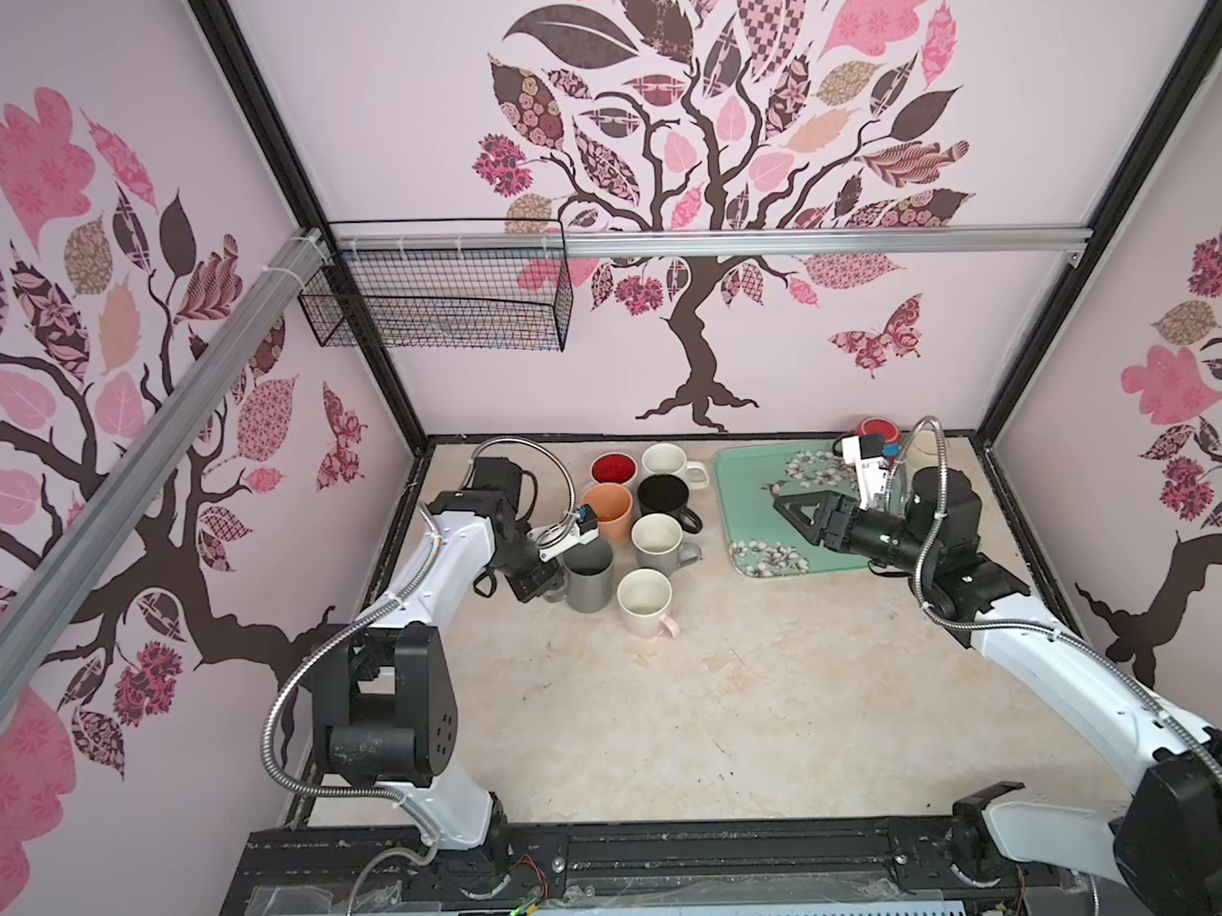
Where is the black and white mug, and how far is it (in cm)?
(658, 494), 101.6 cm
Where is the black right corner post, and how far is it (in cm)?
(1179, 93), 77.9 cm
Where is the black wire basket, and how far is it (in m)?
(506, 282), 0.961 m
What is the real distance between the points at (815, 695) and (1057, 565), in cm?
54.4
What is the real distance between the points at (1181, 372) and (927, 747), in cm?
62.0
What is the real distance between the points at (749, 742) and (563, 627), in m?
0.337
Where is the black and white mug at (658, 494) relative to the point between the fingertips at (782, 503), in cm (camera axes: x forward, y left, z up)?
25.0, 16.8, 1.1
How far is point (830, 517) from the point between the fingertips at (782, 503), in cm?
9.4
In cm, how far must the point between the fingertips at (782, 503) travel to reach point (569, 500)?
27.9
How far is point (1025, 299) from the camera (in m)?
1.074
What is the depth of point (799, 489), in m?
1.146
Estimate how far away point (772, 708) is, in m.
0.885
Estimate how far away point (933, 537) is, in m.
0.605
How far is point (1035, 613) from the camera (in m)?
0.555
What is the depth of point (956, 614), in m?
0.598
